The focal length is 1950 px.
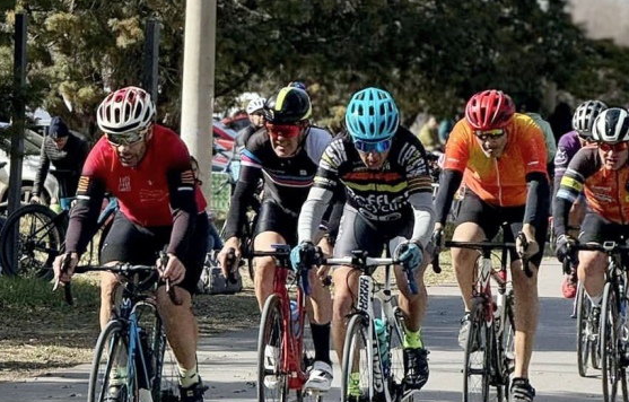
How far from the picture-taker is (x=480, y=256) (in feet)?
38.1

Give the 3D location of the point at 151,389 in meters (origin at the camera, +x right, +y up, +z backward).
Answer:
(-0.77, -0.89, -9.19)

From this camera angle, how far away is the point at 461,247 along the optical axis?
11302mm

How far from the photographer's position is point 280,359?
10.5 metres

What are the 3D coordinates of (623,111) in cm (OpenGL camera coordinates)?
(198, 57, -1263)

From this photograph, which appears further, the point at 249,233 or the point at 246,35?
the point at 246,35

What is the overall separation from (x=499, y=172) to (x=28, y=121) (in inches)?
293

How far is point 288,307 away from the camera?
1066 centimetres

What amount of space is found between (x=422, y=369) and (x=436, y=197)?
1.44 m

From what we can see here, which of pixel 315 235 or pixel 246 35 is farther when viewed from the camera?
pixel 246 35

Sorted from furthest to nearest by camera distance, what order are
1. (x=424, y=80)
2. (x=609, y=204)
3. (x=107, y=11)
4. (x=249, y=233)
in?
(x=424, y=80), (x=107, y=11), (x=249, y=233), (x=609, y=204)

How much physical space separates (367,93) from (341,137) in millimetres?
524

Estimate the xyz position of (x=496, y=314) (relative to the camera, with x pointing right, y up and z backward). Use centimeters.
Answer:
(104, -65, -1121)

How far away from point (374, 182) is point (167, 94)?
1802 centimetres

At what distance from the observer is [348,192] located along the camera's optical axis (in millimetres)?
10837

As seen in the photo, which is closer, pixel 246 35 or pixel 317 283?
pixel 317 283

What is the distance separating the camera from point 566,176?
1269 cm

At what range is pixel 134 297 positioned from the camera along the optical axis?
9.03 m

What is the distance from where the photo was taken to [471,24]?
3250cm

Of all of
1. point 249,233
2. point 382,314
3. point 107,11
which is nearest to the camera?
point 382,314

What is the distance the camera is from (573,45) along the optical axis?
35855mm

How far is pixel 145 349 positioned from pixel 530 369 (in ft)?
20.7

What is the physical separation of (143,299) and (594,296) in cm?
441
